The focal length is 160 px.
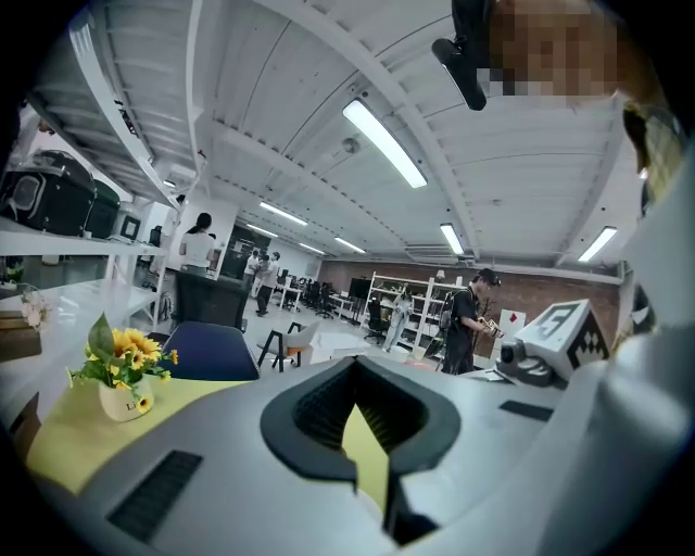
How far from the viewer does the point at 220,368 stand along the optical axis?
529 mm

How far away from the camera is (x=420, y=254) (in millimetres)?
4386

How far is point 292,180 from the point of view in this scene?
282.4cm

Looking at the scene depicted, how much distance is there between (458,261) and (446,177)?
108.27 inches

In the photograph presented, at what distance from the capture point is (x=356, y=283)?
4.976m

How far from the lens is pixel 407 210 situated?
296.3cm

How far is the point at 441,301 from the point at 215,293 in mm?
4395

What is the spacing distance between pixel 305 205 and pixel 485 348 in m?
5.505

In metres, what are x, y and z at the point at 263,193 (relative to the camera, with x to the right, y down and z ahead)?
(-2.159, -2.073, 3.560)

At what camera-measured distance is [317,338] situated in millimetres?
2044

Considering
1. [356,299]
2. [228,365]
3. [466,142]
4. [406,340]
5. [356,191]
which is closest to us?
[228,365]

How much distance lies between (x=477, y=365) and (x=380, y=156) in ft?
14.985

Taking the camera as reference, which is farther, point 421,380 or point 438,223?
point 438,223

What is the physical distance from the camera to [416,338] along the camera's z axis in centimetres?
382.5

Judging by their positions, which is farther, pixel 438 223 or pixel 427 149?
pixel 438 223

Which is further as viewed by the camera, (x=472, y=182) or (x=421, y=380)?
(x=472, y=182)

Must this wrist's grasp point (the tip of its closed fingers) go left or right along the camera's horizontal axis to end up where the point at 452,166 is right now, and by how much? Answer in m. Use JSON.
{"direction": "right", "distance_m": 1.256}

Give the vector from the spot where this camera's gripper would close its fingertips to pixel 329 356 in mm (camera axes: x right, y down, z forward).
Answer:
(-259, 923, 1772)

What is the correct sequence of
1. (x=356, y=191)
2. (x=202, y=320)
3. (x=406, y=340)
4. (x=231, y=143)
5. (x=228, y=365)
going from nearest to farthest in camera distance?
(x=228, y=365), (x=202, y=320), (x=231, y=143), (x=356, y=191), (x=406, y=340)

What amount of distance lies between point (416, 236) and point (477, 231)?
1471 millimetres

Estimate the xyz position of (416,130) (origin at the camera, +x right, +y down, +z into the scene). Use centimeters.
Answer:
(62.4, -138.0, 118.2)

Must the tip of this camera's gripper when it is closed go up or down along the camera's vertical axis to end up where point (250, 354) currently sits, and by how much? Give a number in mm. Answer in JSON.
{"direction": "down", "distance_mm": 311}

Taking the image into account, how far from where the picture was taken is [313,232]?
15.888 feet

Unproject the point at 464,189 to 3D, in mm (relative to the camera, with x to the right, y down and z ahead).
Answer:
(1615, -1242, 1893)

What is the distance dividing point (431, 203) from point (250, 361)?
312.0 cm

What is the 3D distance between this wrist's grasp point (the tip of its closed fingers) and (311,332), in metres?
1.475

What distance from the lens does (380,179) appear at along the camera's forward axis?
233.6cm
